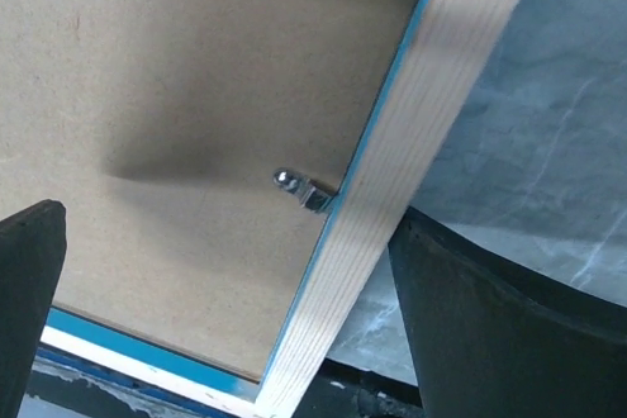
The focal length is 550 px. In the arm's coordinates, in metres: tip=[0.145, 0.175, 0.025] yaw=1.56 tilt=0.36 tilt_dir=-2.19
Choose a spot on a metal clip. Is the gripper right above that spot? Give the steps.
Metal clip: pixel (316, 195)
Spot straight below the gripper: (235, 189)
Error right in the image: about 0.023 m
Error up in the image: about 0.004 m
Image right, in the arm's axes = (cos(yaw), sin(yaw)) = (cos(1.56), sin(1.56)) = (0.011, 1.000)
Image up, in the arm's axes = (-sin(yaw), cos(yaw)) = (-1.000, 0.011)
Move = error right * image right + error up * image up = 0.023 * (0.011, 1.000) + 0.004 * (-1.000, 0.011) = (-0.004, 0.023) m
Target = tip + move = (0.145, 0.175) + (-0.004, 0.023) = (0.141, 0.198) m
Length of the move = sqrt((-0.004)^2 + 0.023^2) = 0.023 m
Lined up (within 0.02 m)? 0.023 >= 0.02, so no
